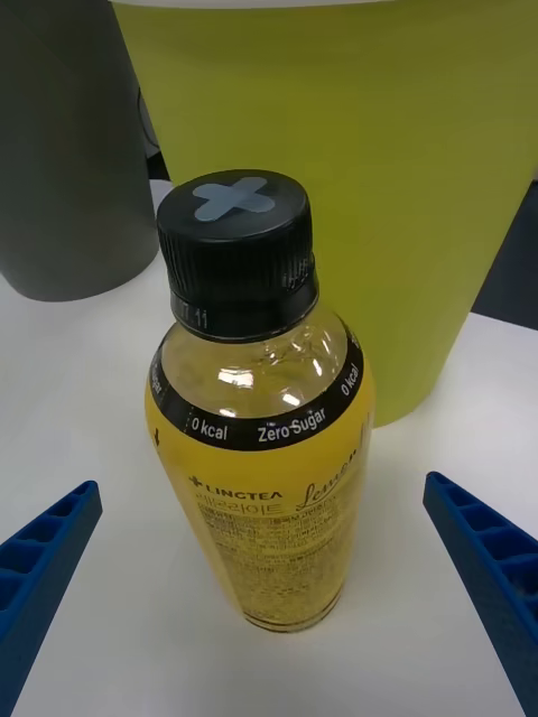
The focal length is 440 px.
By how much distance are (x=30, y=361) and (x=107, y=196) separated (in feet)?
0.50

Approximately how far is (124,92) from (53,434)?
0.26 meters

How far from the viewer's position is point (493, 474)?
25.7 cm

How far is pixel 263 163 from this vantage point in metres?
0.15

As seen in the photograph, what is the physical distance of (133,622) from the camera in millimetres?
223

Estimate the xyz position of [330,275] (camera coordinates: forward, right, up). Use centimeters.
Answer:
(18.8, 2.8, 3.7)

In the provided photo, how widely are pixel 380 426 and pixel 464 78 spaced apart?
0.21 meters

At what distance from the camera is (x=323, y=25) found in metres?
0.12

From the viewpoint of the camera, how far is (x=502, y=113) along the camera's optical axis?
139 mm

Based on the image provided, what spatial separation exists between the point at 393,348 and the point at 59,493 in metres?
0.22

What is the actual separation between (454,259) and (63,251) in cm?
32.1

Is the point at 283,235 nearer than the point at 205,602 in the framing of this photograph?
Yes

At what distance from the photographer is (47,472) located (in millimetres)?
290

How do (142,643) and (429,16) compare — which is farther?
(142,643)

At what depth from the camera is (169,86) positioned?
154 millimetres

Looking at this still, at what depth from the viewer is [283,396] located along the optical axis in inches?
3.75

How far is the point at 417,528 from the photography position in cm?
24.1

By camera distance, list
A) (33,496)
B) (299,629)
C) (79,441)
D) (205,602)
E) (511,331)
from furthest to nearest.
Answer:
(511,331) > (79,441) > (33,496) > (205,602) > (299,629)

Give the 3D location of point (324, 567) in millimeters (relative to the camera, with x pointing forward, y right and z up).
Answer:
(155, 21, -72)

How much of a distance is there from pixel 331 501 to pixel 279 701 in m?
0.14

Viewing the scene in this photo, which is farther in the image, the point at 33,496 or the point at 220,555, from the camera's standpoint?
the point at 33,496

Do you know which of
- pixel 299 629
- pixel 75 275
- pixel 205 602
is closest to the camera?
pixel 299 629

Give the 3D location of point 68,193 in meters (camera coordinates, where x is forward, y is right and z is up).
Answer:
(0.342, -0.153, 0.133)
